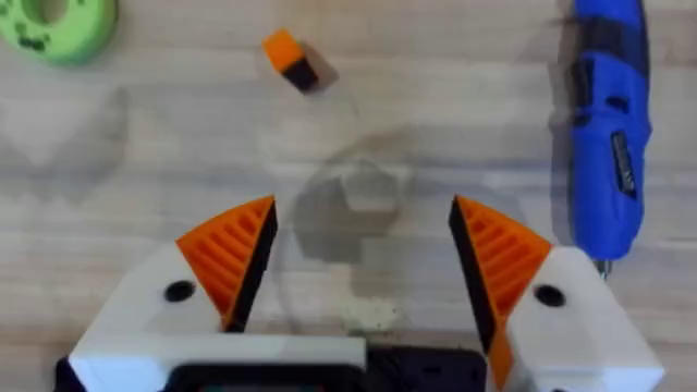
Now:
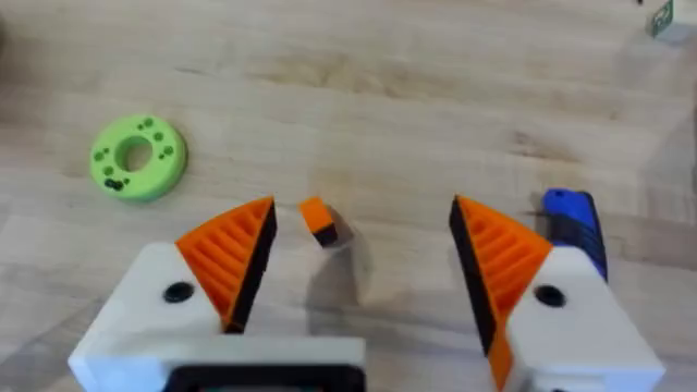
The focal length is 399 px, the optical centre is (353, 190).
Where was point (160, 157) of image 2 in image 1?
[80, 2]
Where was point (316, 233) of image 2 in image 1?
[285, 71]
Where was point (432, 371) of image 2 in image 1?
[437, 216]
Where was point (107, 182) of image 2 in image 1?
[22, 41]
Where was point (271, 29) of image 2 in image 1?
out of view
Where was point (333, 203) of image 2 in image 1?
[305, 36]
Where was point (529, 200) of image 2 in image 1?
[555, 7]
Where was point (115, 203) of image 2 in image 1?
[46, 68]
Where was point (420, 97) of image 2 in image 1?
out of view
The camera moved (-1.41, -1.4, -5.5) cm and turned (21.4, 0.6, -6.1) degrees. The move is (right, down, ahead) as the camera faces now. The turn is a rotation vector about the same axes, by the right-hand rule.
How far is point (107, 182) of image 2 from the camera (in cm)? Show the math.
Same point in image 1: (22, 41)
Lens distortion: small
Without the rotation = (22, 41) rotated by (-21.4, -0.6, 6.1) degrees = (50, 164)
Shift in x = 50 - 107 = -57 px
Pixels from centre = 50 - 353 = -303 px
Depth = (focal length · move right - pixels from centre · move ahead) / shift = (399 · (-1.41) - (-303) · (-5.5)) / (-57) = (-562.59 - 1666.5) / (-57) = -2229.09 / (-57) = 39.1 cm
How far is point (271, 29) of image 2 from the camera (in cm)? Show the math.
Same point in image 1: out of view, so can't triangulate
Depth by eye ≈ 46.2 cm
